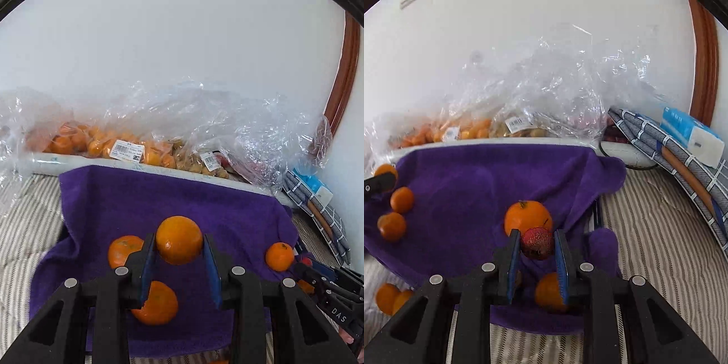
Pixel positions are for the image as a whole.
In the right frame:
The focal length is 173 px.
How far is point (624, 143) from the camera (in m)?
0.250
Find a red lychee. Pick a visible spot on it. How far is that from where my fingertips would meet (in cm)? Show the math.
Where the fingertips would meet: pixel (538, 238), depth ≈ 12.9 cm
Red lychee: pixel (537, 243), depth ≈ 10.9 cm
Forward = object depth - fingertip depth = 10.9 - 12.9 = -2.0 cm
Right of the fingertips ≈ -0.1 cm
Down from the fingertips ≈ -0.2 cm
Distance = √(forward² + right² + down²) = √((-2.0)² + (-0.1)² + (-0.2)²) = 2.0 cm
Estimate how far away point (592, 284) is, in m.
0.064
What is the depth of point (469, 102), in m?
0.341
